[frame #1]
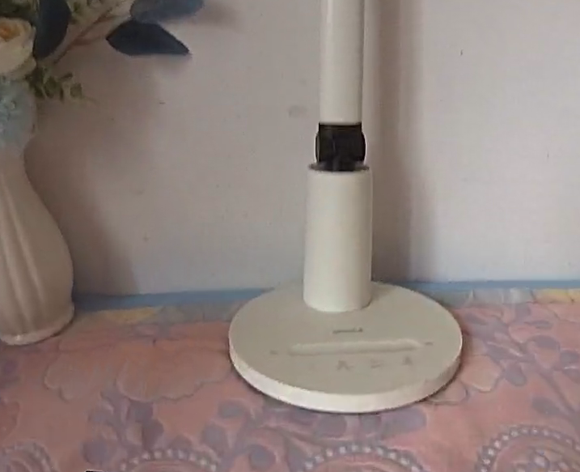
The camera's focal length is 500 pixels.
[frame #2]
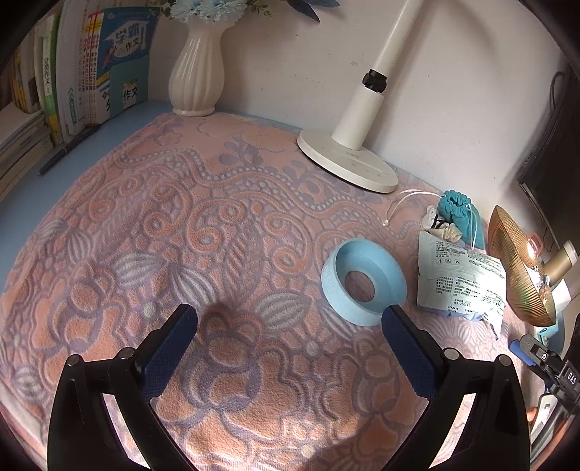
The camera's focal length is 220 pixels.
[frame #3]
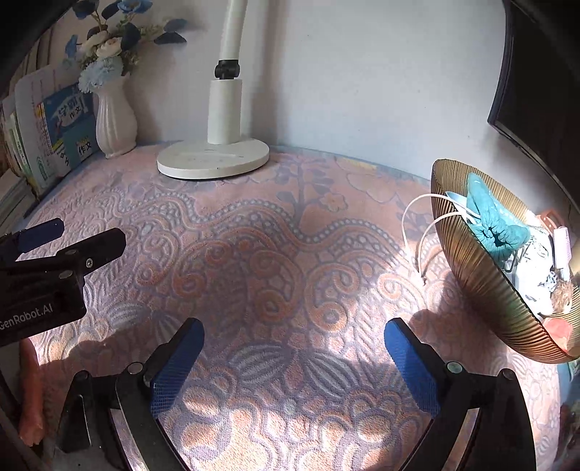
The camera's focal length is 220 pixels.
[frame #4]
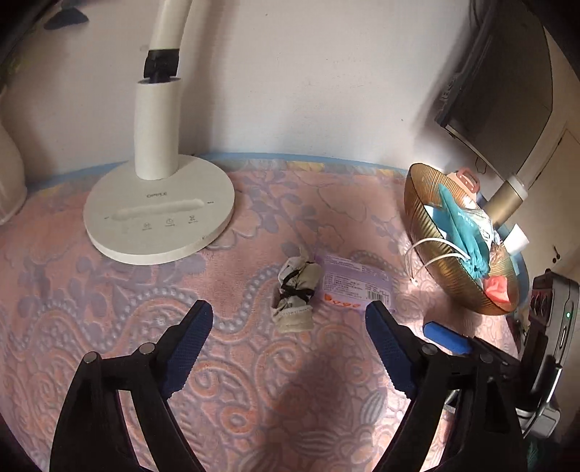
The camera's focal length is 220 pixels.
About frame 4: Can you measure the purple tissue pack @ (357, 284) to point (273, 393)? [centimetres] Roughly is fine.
I'd say 11 centimeters.

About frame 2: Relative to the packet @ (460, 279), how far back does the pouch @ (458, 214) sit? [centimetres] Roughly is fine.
About 3 centimeters further away.

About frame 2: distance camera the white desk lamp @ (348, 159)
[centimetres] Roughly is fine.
Maybe 27 centimeters.

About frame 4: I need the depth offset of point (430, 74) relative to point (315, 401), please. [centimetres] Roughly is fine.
Close to 13 centimeters.

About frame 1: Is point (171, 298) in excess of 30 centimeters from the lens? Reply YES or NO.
YES

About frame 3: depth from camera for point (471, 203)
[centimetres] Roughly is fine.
It's 12 centimeters away.

